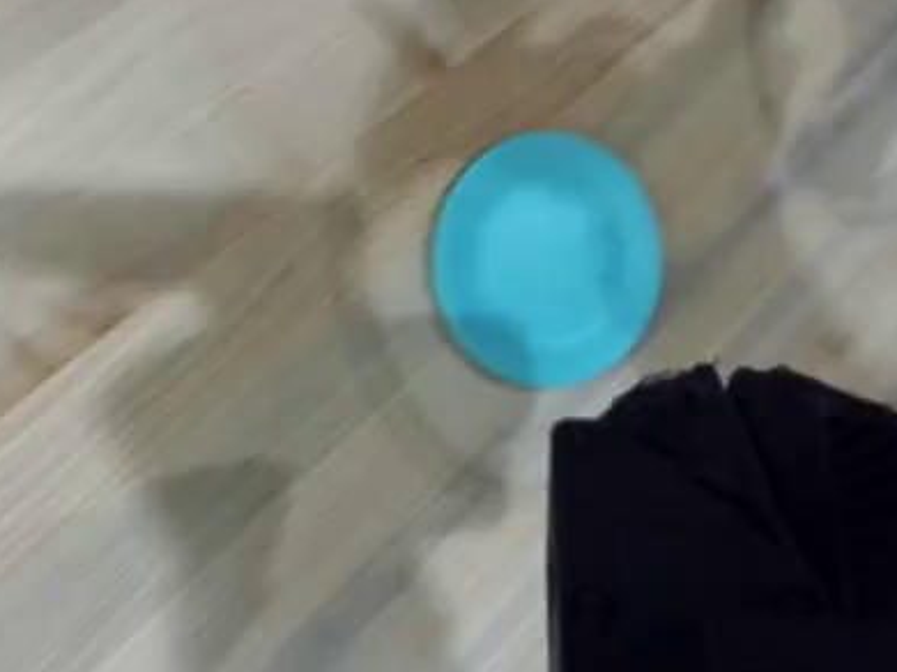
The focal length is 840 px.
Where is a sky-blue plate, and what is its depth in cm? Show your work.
Position in the image: (546, 242)
Edge pixels: (547, 132), (547, 385)
Span in the image = 385 − 132 = 253 px
Physical span ≈ 11.5 cm
Depth = focal length × physical span ÷ span in the image = 840 × 11.5 ÷ 253 = 38.2 cm
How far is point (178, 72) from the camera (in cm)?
32.4
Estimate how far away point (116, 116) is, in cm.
31.5
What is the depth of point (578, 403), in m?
0.397
